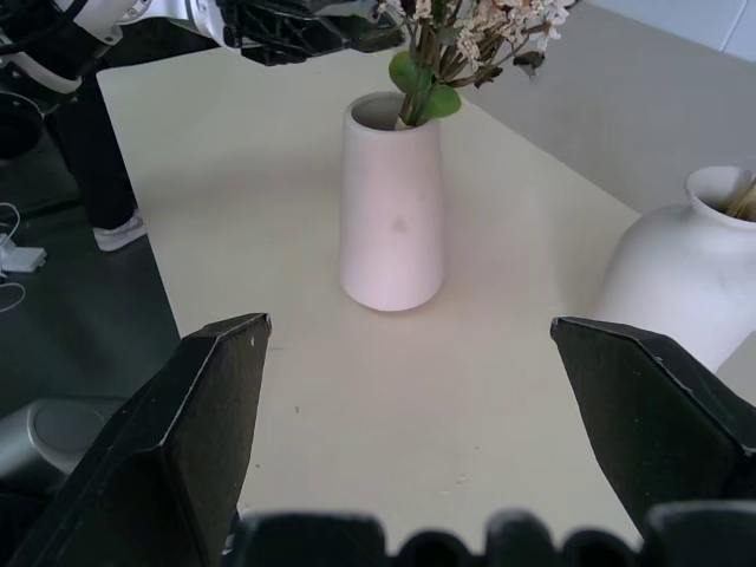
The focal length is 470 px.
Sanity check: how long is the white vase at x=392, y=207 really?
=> 0.148 metres
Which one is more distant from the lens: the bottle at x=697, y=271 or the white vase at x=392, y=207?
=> the white vase
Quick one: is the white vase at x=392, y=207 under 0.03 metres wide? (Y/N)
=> N
